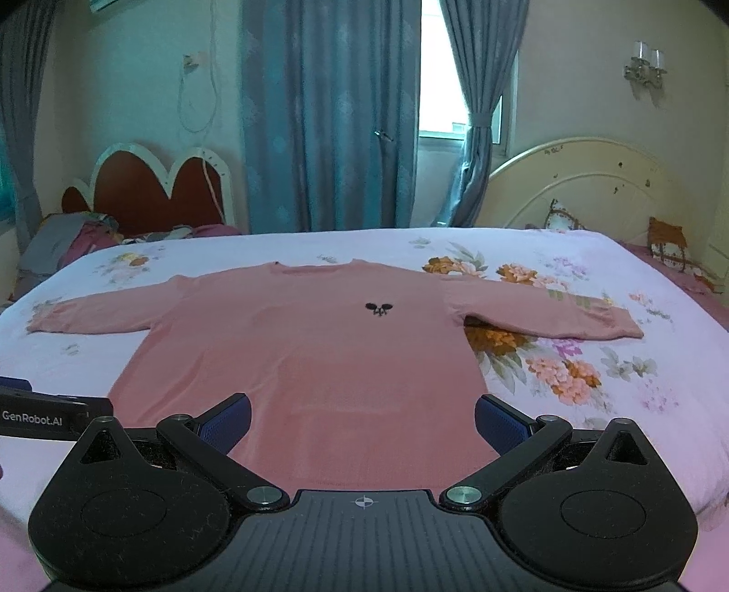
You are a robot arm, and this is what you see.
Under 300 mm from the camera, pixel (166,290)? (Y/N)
N

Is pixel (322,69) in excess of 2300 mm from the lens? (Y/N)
N

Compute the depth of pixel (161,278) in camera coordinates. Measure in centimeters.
Somewhere near 66.5 cm.

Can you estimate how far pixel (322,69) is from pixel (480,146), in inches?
Around 32.6 in, point to point.

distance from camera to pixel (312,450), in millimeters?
It's roughly 304 mm from the lens.

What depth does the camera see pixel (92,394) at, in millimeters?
It's roughly 339 mm from the lens.

